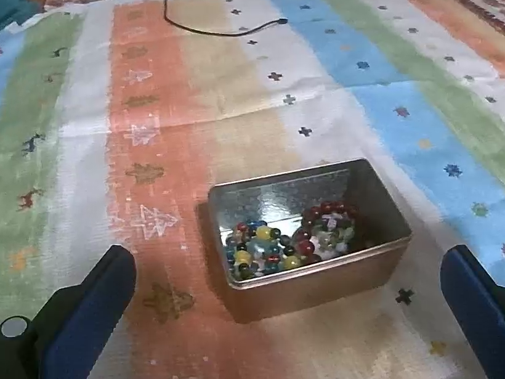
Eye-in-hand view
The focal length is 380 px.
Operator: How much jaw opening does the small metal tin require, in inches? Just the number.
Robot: 4.4
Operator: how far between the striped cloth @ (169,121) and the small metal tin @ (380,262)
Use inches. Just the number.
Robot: 11.6
